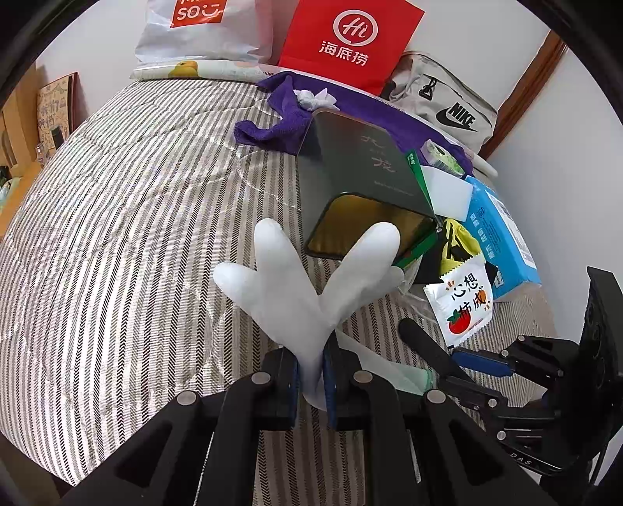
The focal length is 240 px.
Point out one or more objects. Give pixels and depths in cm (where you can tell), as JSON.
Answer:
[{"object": "dark tin box", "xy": [358, 187], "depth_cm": 12.2}, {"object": "white glove", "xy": [307, 280]}]

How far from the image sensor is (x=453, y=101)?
1.203 feet

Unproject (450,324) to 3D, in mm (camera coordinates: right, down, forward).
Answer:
(116, 44, 166)

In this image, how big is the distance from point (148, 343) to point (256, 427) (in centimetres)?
8.6

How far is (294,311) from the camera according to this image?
102mm

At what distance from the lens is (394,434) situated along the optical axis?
0.051 meters

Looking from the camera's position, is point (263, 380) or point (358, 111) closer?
point (263, 380)

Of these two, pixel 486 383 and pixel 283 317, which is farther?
pixel 486 383

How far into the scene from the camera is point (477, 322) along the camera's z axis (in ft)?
0.537

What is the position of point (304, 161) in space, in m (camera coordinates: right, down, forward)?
(-0.003, -0.092, 0.186)

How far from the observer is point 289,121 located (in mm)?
187

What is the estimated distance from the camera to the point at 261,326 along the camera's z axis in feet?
0.380

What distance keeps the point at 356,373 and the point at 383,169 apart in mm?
125

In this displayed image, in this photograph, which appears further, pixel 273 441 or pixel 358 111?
pixel 358 111

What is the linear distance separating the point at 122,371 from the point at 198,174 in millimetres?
159

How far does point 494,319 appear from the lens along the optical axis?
21.0cm

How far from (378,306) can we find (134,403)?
0.556 feet

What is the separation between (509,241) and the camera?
0.193m
